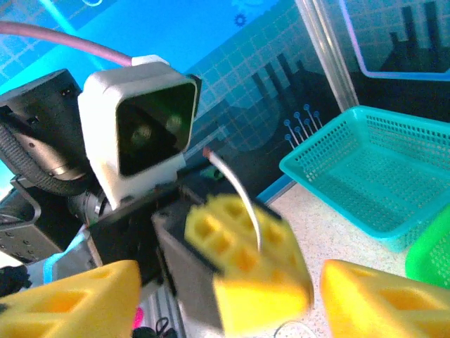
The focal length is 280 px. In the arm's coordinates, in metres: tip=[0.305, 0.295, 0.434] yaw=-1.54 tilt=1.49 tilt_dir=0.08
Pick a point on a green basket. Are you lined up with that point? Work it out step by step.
Green basket: at (429, 256)
Where the gripper would land if lowered straight down: (257, 304)
Gap right in the image ≈ 0.129 m
Gap up in the image ≈ 0.200 m
Image right, in the arm's axes = (cos(yaw), sin(yaw)) = (cos(-1.54), sin(-1.54)) = (0.031, -1.000)
Image up, in the arm's axes = (-sin(yaw), cos(yaw)) = (1.000, 0.031)
Move = gap right · image right + gap up · image up = 0.129 · (0.031, -1.000) + 0.200 · (1.000, 0.031) = (0.204, -0.123) m
Target = tip + move = (0.305, 0.295) + (0.204, -0.123) = (0.509, 0.172) m
Length of the move = √(0.204² + (-0.123)²) = 0.238 m
Lined up (within 0.02 m)? 0.238 ≥ 0.02, so no
